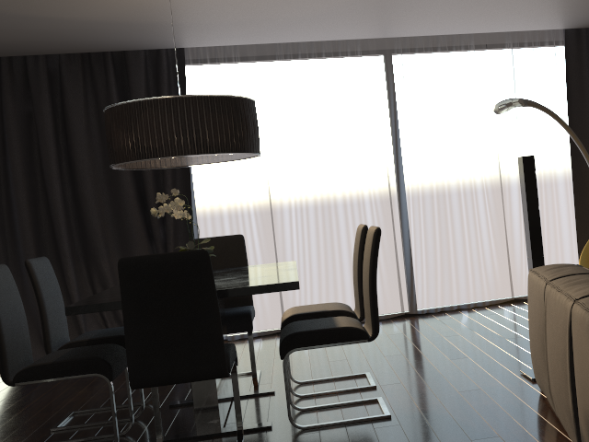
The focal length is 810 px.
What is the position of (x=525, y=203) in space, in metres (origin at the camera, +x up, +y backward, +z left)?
(0.10, -4.51, -1.31)

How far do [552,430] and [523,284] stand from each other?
4240mm

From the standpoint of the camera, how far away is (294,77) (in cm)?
739

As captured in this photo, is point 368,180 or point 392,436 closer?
point 392,436

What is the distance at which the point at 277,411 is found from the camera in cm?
452

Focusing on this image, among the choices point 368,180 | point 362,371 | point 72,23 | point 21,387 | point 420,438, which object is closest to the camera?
point 420,438

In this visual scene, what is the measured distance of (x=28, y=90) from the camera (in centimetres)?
700

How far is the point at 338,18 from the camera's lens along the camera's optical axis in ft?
20.1

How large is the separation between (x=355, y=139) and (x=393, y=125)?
38cm

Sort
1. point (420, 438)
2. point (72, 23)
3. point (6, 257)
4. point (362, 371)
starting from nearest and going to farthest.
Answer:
point (420, 438)
point (362, 371)
point (72, 23)
point (6, 257)

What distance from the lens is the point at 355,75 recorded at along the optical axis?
7368 mm

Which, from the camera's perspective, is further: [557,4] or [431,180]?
[431,180]

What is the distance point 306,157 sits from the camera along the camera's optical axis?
24.3 feet

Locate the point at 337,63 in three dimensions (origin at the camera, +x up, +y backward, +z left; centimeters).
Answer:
(144, -743, -40)

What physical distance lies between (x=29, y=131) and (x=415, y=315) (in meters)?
3.67

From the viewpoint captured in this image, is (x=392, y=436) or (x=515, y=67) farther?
(x=515, y=67)

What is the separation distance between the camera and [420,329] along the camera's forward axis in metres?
6.71

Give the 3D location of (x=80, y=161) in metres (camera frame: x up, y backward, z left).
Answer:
(0.48, -6.96, 1.72)

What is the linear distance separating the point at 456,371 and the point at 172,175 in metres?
3.24

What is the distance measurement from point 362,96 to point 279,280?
382cm

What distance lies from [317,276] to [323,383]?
2339mm

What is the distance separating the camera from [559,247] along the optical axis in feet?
25.0

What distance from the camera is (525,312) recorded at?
6.91 meters
